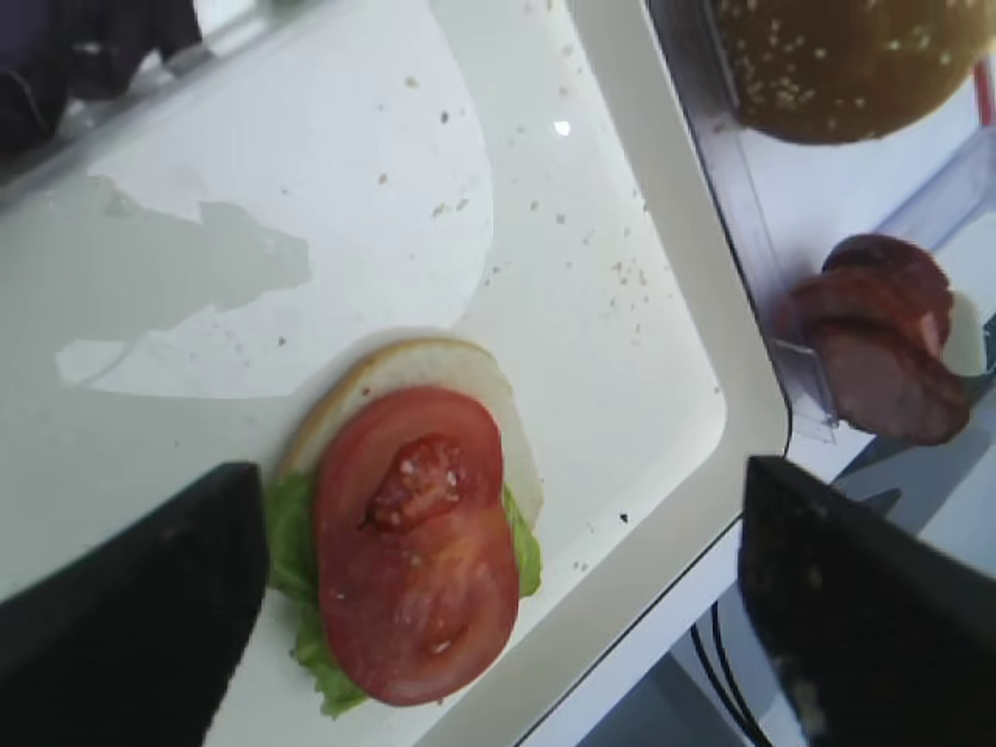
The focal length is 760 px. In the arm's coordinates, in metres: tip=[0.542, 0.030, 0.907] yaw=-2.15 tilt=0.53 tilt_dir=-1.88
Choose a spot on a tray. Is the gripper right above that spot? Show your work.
Tray: pixel (358, 179)
Where the gripper would land: (300, 352)
Offset right in the image: about 0.019 m
Offset up in the image: about 0.048 m
Image right, in the arm's axes = (cos(yaw), sin(yaw)) = (cos(-2.15), sin(-2.15)) = (-0.547, -0.837)
Image up, in the arm's axes = (-sin(yaw), cos(yaw)) = (0.837, -0.547)
Move = offset right * image right + offset up * image up = 0.019 * (-0.547, -0.837) + 0.048 * (0.837, -0.547) = (0.030, -0.042) m
New position = tip + move = (0.542, 0.030) + (0.030, -0.042) = (0.572, -0.012) m
Length of the move = sqrt(0.030^2 + (-0.042)^2) = 0.052 m
Lined up (within 0.02 m)? 0.052 >= 0.02, so no
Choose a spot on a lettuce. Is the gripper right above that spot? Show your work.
Lettuce: pixel (288, 498)
Where the gripper would land: (300, 352)
Offset right in the image: about -0.010 m
Offset up in the image: about -0.035 m
Image right, in the arm's axes = (cos(yaw), sin(yaw)) = (cos(-2.15), sin(-2.15)) = (-0.547, -0.837)
Image up, in the arm's axes = (-sin(yaw), cos(yaw)) = (0.837, -0.547)
Move = offset right * image right + offset up * image up = -0.010 * (-0.547, -0.837) + (-0.035) * (0.837, -0.547) = (-0.024, 0.028) m
New position = tip + move = (0.542, 0.030) + (-0.024, 0.028) = (0.518, 0.058) m
Length of the move = sqrt((-0.024)^2 + 0.028^2) = 0.037 m
Lined up (within 0.02 m)? 0.037 >= 0.02, so no
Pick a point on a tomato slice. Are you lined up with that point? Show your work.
Tomato slice: pixel (413, 536)
Where the gripper would land: (300, 352)
Offset right in the image: about 0.021 m
Offset up in the image: about -0.051 m
Image right, in the arm's axes = (cos(yaw), sin(yaw)) = (cos(-2.15), sin(-2.15)) = (-0.547, -0.837)
Image up, in the arm's axes = (-sin(yaw), cos(yaw)) = (0.837, -0.547)
Move = offset right * image right + offset up * image up = 0.021 * (-0.547, -0.837) + (-0.051) * (0.837, -0.547) = (-0.054, 0.010) m
New position = tip + move = (0.542, 0.030) + (-0.054, 0.010) = (0.488, 0.040) m
Length of the move = sqrt((-0.054)^2 + 0.010^2) = 0.055 m
Lined up (within 0.02 m)? 0.055 >= 0.02, so no
